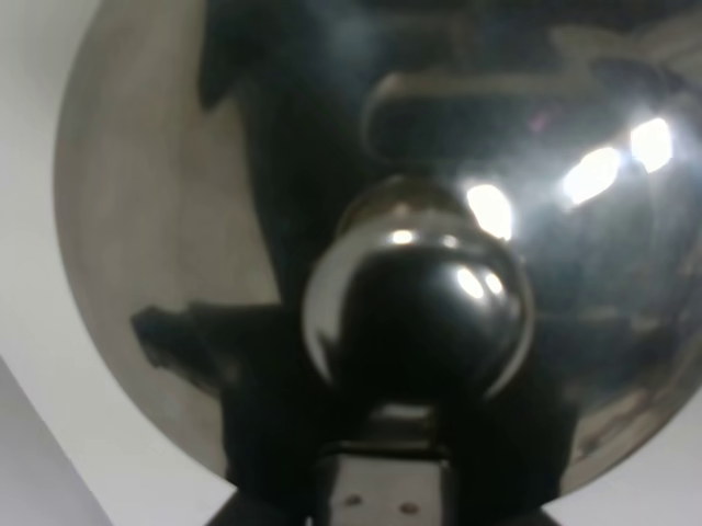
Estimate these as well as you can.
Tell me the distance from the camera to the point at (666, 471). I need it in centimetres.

26.6 cm.

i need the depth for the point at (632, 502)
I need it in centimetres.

28.1 cm.

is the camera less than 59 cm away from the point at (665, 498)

Yes.

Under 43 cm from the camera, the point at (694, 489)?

Yes.

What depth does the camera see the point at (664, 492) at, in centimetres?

27.3 cm.

